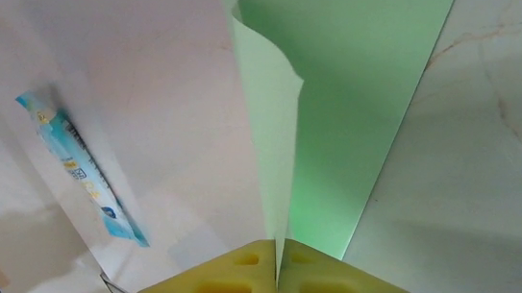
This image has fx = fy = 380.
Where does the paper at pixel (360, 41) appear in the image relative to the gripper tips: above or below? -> Above.
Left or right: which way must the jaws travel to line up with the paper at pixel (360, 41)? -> Right.
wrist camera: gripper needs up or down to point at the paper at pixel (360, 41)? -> Up.
